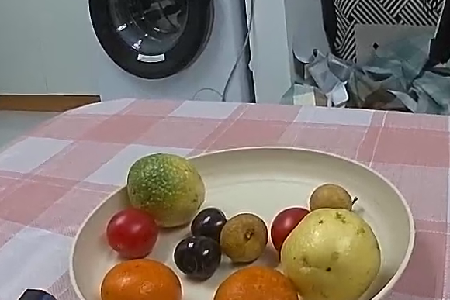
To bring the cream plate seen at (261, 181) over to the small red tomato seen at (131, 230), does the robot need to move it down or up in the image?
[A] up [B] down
B

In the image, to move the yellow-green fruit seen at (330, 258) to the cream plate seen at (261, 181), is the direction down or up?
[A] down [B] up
B

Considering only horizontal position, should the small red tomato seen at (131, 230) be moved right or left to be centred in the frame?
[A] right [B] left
A

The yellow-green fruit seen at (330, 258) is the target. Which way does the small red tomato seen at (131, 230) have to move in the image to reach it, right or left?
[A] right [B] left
A

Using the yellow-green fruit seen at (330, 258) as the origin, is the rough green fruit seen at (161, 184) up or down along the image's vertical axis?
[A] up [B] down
A

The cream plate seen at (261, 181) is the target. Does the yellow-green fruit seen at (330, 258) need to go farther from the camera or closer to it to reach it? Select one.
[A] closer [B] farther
B

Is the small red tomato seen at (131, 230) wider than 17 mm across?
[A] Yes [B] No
A

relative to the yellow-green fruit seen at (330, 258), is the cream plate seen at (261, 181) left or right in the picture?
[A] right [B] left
B

